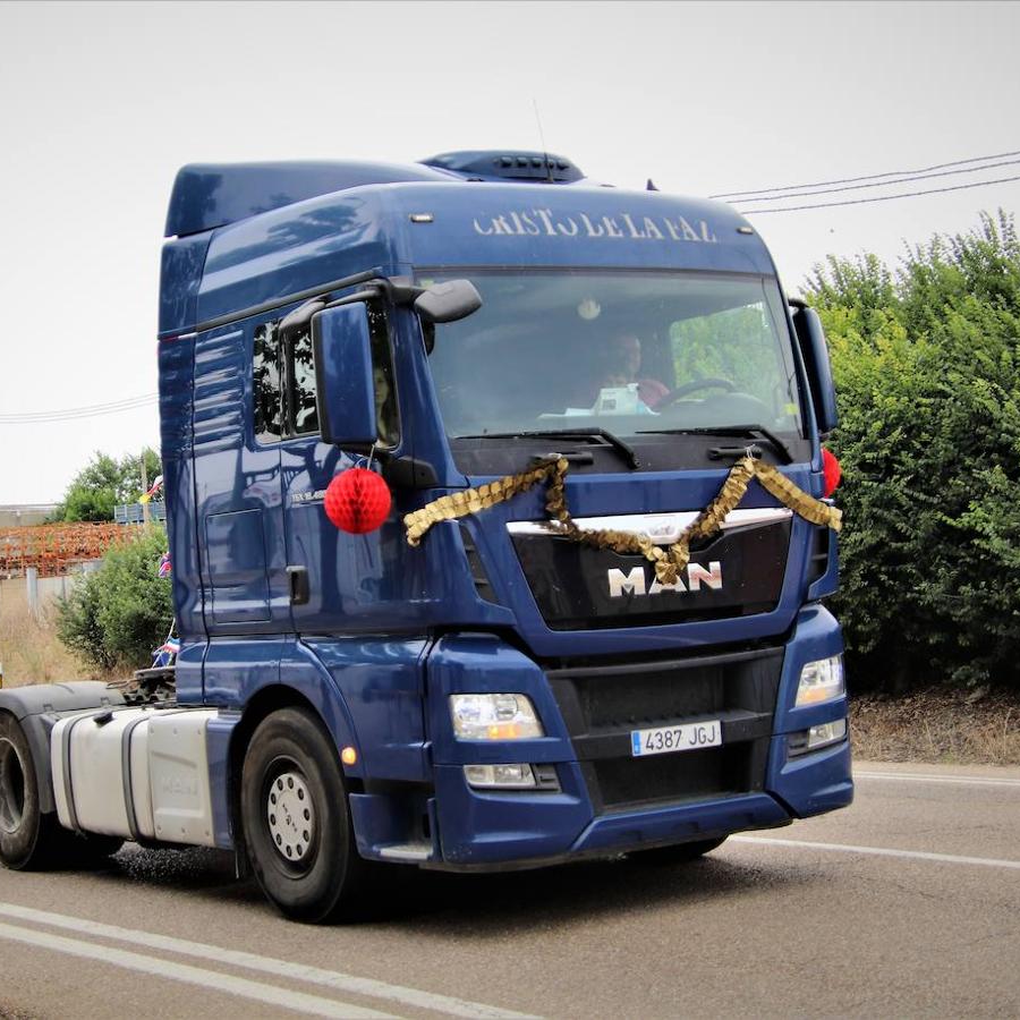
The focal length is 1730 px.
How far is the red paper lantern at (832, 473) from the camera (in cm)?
830.5
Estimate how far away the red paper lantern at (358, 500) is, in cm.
737.5
